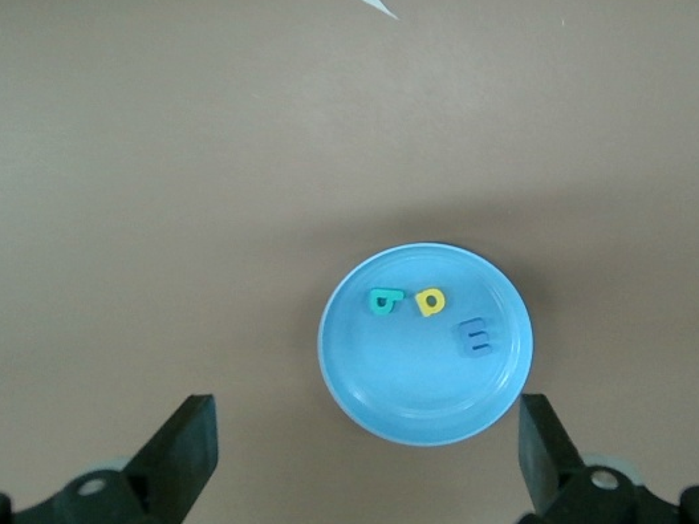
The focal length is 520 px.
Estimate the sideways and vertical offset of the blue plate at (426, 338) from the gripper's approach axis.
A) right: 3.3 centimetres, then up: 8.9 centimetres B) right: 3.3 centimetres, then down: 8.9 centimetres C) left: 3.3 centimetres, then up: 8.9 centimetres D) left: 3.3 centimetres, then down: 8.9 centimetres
B) right: 3.3 centimetres, then down: 8.9 centimetres
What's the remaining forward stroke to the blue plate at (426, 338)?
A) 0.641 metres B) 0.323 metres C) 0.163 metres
B) 0.323 metres
